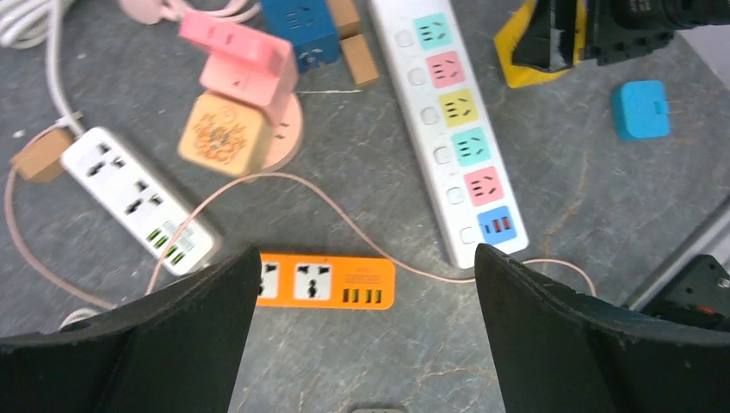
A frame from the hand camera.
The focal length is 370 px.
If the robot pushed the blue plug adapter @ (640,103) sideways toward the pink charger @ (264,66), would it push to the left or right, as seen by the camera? Left.
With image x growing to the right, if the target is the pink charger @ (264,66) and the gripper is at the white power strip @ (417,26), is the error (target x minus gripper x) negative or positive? Negative.
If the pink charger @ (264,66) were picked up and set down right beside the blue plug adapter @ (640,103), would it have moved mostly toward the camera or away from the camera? Away from the camera.
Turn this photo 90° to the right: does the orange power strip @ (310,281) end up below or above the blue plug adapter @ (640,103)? Above.
